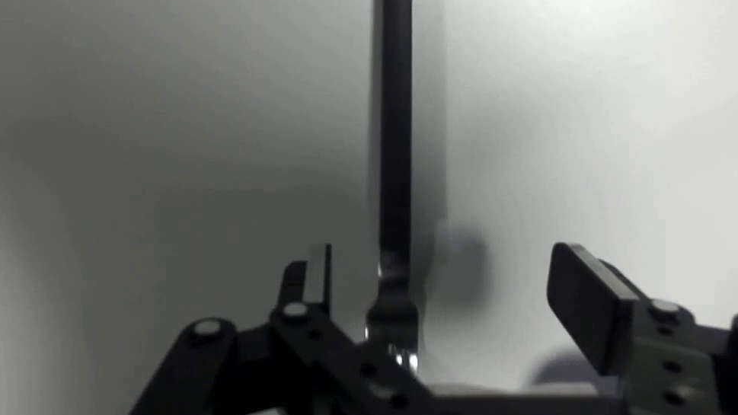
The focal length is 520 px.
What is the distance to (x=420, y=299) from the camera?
20.9 centimetres

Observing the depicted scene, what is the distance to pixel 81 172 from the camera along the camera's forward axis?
0.192 metres

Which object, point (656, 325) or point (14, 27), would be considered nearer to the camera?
point (656, 325)

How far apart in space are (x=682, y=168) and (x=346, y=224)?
12.5 cm

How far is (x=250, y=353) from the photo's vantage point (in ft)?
0.373

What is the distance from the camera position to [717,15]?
0.186 meters

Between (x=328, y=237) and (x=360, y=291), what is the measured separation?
26 mm

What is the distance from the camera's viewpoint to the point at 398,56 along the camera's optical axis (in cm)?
18.4

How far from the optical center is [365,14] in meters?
0.181

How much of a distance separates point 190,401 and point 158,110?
0.127 m

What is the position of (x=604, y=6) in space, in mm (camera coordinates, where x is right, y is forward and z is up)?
(80, 184, 69)

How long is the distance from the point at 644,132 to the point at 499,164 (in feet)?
0.173

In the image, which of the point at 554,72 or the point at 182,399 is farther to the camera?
the point at 554,72

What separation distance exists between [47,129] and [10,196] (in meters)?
0.032

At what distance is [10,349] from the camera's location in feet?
0.689

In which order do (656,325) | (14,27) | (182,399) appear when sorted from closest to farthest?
(182,399), (656,325), (14,27)

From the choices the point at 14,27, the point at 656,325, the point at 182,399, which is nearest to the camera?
the point at 182,399

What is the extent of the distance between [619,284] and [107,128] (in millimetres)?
176

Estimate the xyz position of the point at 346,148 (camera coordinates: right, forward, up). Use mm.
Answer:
(-8, 193, 22)

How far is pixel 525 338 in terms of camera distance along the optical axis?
21.5 cm

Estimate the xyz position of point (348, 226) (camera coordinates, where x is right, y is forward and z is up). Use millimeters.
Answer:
(-8, 201, -7)

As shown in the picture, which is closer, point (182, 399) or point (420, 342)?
point (182, 399)

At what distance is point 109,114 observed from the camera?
0.614 ft
